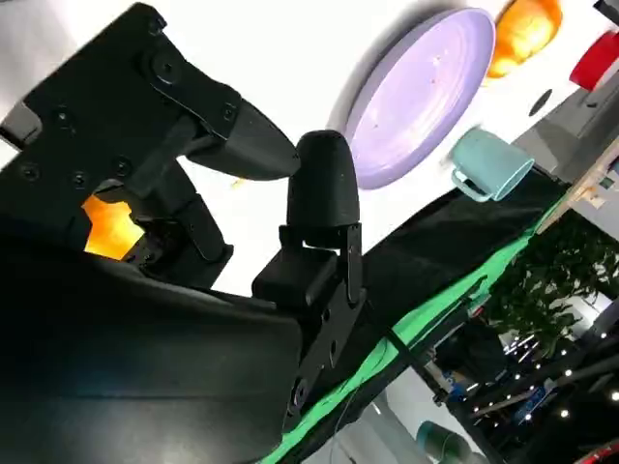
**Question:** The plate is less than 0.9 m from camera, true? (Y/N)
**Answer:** Y

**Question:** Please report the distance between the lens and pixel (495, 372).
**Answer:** Roughly 2.91 m.

